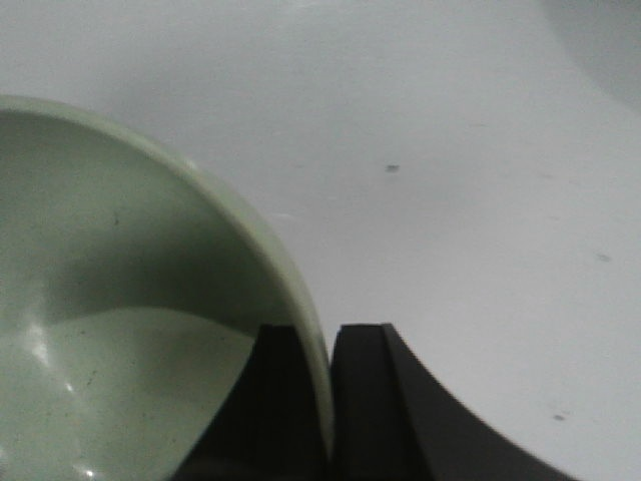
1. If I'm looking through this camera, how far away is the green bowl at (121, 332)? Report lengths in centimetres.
16.0 cm
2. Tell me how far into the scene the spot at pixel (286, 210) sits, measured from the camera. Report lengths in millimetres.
256 mm
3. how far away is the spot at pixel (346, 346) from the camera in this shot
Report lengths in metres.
0.104 m
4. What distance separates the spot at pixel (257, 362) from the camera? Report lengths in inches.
3.8 in
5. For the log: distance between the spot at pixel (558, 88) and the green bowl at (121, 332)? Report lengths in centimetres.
22.9 cm
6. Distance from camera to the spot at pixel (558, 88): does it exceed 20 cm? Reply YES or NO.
YES
